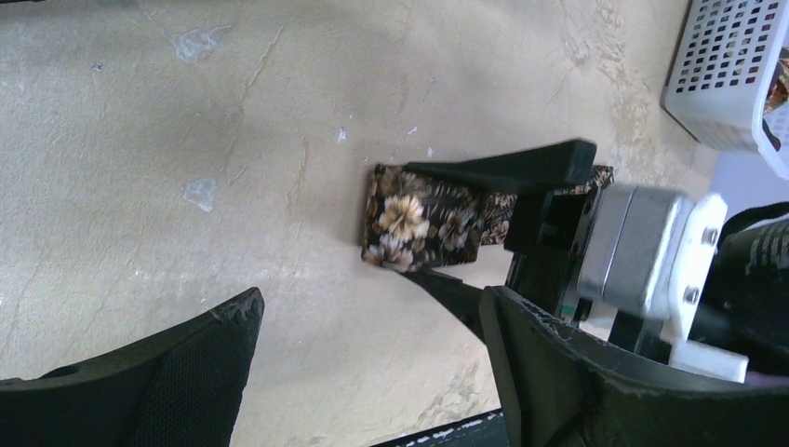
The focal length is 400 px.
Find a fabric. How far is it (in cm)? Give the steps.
Position in the image: (434, 218)
Opposite edges: (422, 267), (444, 180)
Size in the image = √((444 − 422)² + (267 − 180)²) = 90 px
Real size ≈ 5.4 cm
Distance from the camera = focal length × real size / size in the image = 400 × 5.4 / 90 = 24.0 cm
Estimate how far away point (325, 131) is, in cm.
23.1
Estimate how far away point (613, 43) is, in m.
0.396
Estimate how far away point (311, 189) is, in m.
0.234
